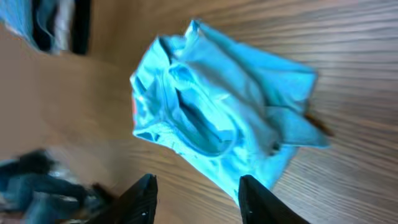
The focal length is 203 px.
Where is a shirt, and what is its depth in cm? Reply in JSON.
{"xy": [217, 106], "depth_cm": 22.4}
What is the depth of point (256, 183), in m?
0.080
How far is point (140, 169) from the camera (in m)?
0.461
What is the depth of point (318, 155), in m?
0.236
